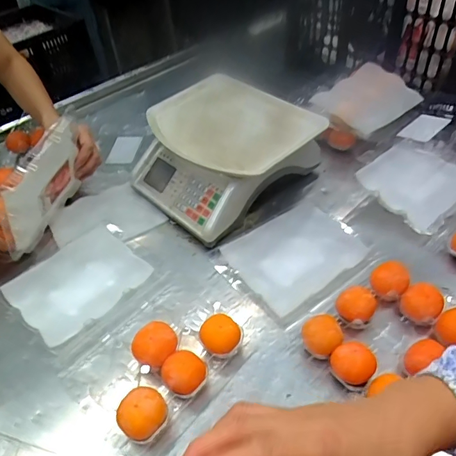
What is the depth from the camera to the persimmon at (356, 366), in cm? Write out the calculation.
Edge pixels: (329, 363), (377, 363)
Real size across the line of sight: about 5.9 cm
Apparent size = 377 - 329 = 48 px
Focal length: about 430 px
Distance from the camera = focal length * real size / apparent size = 430 * 5.9 / 48 = 52.9 cm
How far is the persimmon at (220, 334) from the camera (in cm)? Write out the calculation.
Edge pixels: (220, 313), (220, 356)
Real size across the line of sight: about 5.9 cm
Apparent size = 356 - 313 = 43 px
Distance from the camera = focal length * real size / apparent size = 430 * 5.9 / 43 = 59.0 cm
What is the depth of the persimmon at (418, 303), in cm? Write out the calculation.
Edge pixels: (435, 286), (409, 320)
Real size across the line of sight: about 5.9 cm
Apparent size = sqrt((435 - 409)^2 + (320 - 286)^2) = 43 px
Distance from the camera = focal length * real size / apparent size = 430 * 5.9 / 43 = 59.0 cm
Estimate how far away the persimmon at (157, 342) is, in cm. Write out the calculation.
Edge pixels: (169, 325), (137, 361)
Real size across the line of sight: about 6.5 cm
Apparent size = sqrt((169 - 137)^2 + (361 - 325)^2) = 48 px
Distance from the camera = focal length * real size / apparent size = 430 * 6.5 / 48 = 58.2 cm
